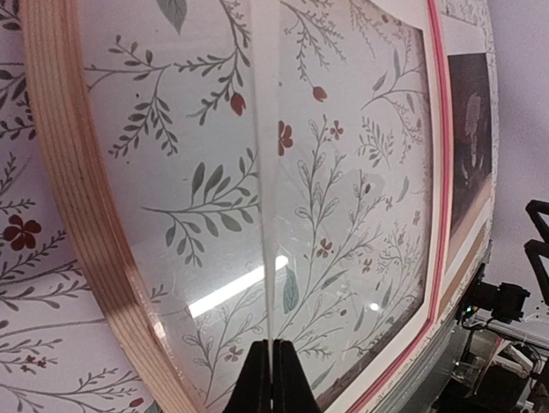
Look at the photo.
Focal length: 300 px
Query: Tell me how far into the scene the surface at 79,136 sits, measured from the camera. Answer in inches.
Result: 3.1 inches
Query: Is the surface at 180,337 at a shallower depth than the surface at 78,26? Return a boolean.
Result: False
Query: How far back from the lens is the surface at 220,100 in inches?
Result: 5.0 inches
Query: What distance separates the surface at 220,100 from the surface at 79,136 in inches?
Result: 2.6 inches
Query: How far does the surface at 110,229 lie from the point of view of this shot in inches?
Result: 3.6 inches
